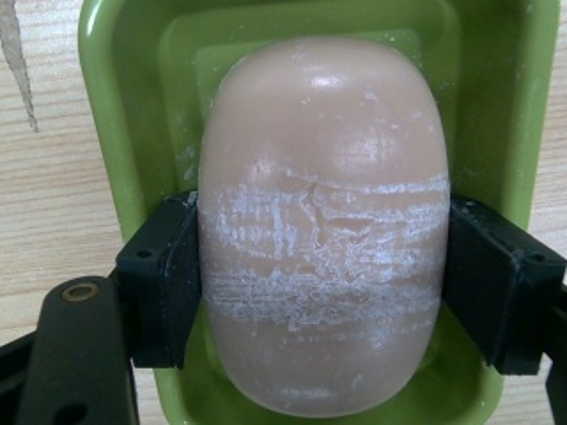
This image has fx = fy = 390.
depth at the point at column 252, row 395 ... 3 inches
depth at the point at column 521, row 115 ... 3 inches
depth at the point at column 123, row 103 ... 3 inches
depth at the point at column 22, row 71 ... 4 inches
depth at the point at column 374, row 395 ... 3 inches
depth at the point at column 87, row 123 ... 5 inches
